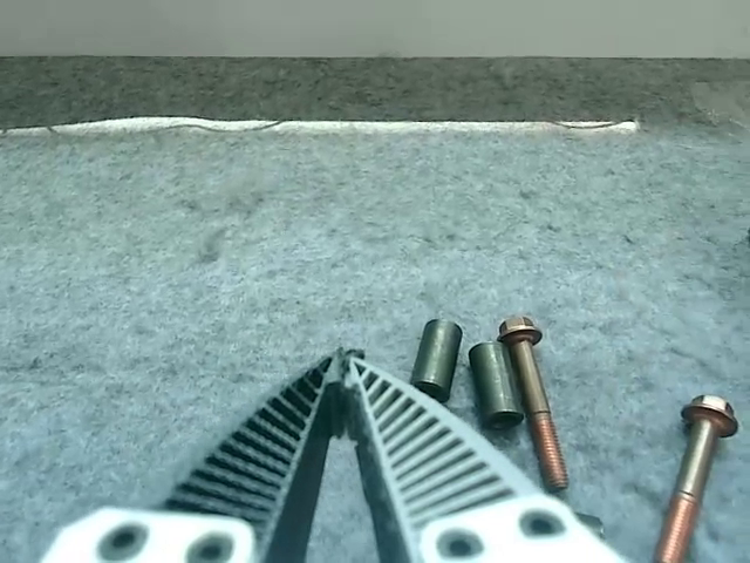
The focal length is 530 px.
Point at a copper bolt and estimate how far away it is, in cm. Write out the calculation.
Position in the image: (519, 334)
Edge pixels: (514, 317), (567, 485)
Size in the image = √((567 − 514)² + (485 − 317)²) = 176 px
True size ≈ 7.4 cm
Distance from the camera = focal length × true size / size in the image = 530 × 7.4 / 176 = 22.3 cm
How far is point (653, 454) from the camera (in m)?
0.22
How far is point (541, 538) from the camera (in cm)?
7.3
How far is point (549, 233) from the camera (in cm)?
30.1
